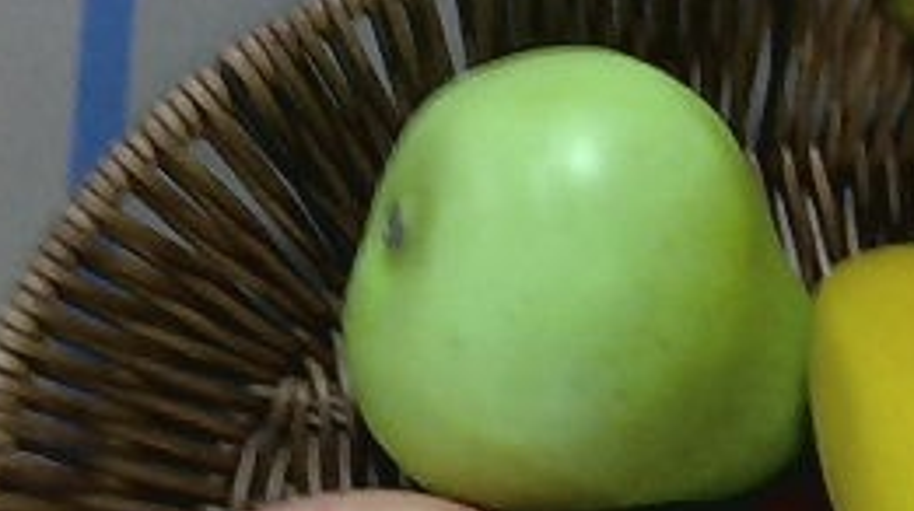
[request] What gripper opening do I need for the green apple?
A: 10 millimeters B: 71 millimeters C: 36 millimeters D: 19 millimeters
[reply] B
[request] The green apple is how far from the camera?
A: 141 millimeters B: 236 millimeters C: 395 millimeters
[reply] B
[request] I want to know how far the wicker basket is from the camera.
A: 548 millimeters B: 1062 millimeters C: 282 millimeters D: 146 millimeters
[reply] C
